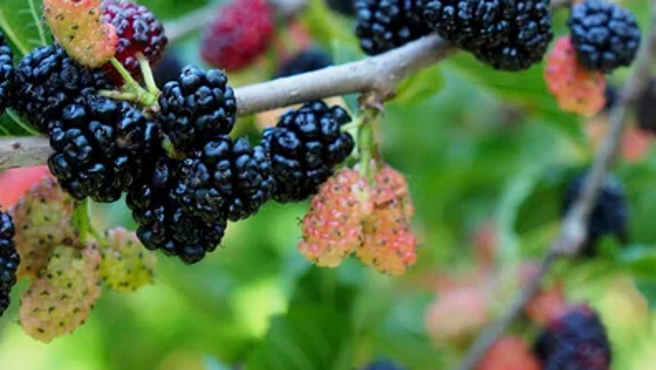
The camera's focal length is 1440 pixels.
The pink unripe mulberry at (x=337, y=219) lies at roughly 0.22 metres from the camera.
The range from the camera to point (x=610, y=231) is 0.31 metres.
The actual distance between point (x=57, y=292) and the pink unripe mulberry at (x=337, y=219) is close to 0.04 metres.
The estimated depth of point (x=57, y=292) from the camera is 0.22 metres.
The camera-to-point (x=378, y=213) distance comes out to 0.23 metres.
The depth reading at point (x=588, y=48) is 0.24 metres.
